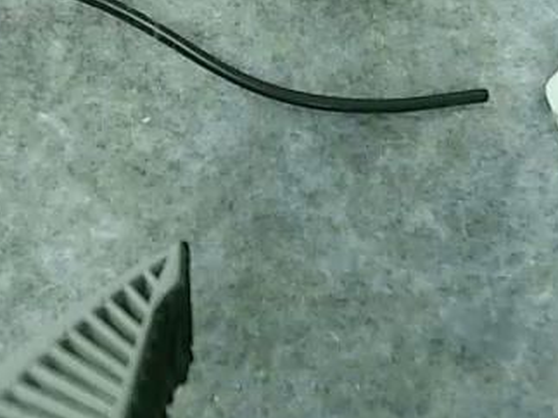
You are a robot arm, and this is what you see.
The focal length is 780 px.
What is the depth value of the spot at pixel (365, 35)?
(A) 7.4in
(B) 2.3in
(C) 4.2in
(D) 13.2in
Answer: (A) 7.4in
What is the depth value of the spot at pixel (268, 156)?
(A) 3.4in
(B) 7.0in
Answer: (B) 7.0in
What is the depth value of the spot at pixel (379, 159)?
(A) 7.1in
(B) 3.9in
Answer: (A) 7.1in
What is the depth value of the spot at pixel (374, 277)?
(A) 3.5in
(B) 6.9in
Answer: (B) 6.9in
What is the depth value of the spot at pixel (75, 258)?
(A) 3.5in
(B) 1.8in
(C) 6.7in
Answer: (C) 6.7in
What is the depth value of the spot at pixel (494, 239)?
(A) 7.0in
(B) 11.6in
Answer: (A) 7.0in
